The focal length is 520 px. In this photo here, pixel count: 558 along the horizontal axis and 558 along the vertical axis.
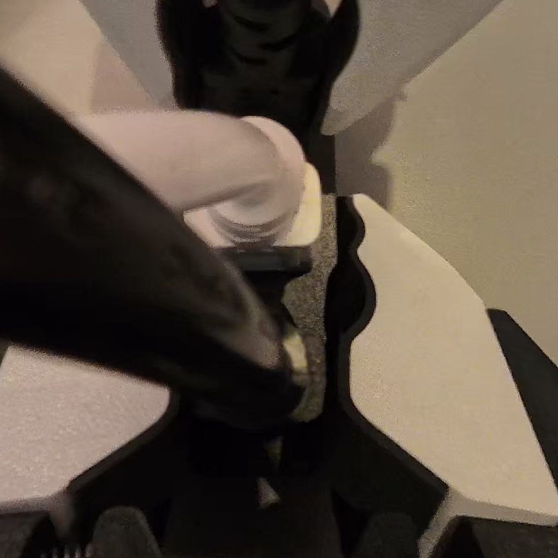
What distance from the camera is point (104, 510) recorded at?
6.7 cm

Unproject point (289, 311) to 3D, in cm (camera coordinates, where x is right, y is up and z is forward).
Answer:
(0.2, -0.6, 9.9)

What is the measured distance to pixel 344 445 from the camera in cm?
7.4

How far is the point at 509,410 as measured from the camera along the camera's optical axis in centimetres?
7.7

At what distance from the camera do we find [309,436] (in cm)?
13.7

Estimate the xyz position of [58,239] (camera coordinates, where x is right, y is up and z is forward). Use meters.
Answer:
(-0.015, 0.003, 0.035)

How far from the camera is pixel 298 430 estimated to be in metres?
0.136

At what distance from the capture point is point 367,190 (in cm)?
15.2

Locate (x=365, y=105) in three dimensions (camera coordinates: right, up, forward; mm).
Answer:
(16, 32, 94)

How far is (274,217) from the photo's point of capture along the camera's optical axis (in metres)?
0.078

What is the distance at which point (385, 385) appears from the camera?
0.079 meters

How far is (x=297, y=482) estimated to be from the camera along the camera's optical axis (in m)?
0.137
